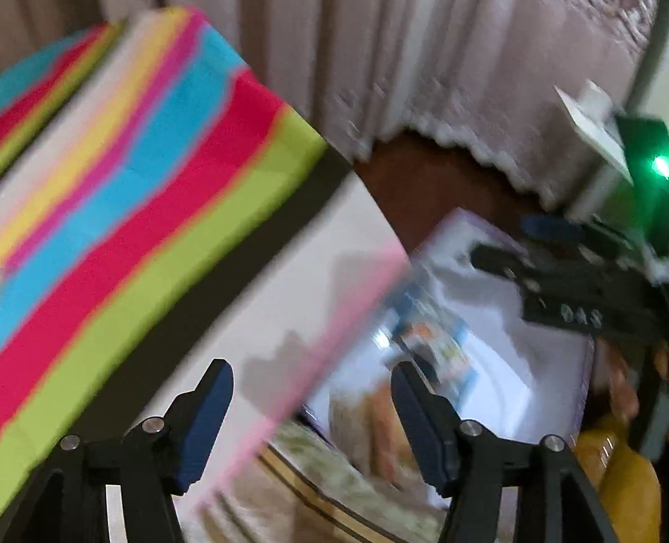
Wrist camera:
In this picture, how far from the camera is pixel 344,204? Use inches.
10.3

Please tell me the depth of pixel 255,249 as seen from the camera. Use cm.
24.2

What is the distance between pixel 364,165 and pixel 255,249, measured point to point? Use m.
1.227

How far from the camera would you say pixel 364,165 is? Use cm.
135.8

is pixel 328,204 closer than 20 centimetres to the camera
no

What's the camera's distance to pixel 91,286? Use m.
0.200

